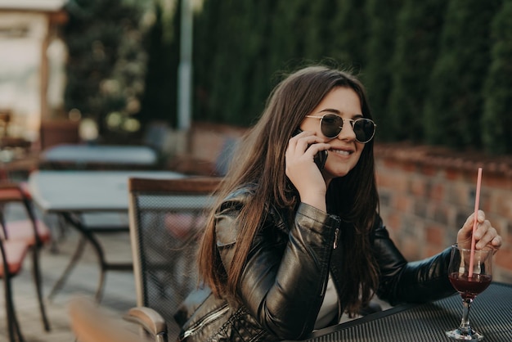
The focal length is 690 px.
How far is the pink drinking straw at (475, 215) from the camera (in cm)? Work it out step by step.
Edge pixels: (480, 167), (470, 277)
Actual span: about 27.7 cm
Apparent span = sqrt((480 - 470)^2 + (277 - 167)^2) = 110 px
Depth = focal length * actual span / apparent span = 690 * 27.7 / 110 = 173.8 cm
